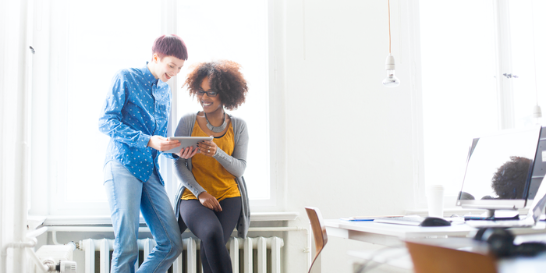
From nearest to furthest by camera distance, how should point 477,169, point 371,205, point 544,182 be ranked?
1. point 544,182
2. point 477,169
3. point 371,205

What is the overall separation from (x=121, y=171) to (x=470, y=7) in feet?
9.34

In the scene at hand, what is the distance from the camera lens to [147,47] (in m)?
2.55

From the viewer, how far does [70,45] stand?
247cm

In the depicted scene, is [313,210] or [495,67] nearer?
[313,210]

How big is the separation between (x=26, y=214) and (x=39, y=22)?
4.30 feet

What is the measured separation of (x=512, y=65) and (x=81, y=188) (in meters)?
3.26

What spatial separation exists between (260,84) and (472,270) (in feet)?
7.60

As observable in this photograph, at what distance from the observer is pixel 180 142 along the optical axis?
195 cm

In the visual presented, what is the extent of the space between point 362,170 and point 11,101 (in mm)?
2066

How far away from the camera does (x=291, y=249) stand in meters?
2.49

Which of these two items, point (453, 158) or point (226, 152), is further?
point (453, 158)

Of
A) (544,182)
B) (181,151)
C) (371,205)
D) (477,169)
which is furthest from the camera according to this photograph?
(371,205)

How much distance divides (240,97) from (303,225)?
94 centimetres

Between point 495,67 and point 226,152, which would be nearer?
point 226,152

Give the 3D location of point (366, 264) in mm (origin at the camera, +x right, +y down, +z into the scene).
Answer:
(266, 366, 1085)

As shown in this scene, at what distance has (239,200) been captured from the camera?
88.2 inches

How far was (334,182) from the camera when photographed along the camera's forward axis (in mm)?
2611

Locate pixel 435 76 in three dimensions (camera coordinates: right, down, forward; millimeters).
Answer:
(1238, -460, 2898)

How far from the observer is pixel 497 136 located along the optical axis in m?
1.52

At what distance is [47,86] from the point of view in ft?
7.84

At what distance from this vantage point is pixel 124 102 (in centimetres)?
204

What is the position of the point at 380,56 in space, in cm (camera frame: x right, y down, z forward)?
(77, -58, 274)
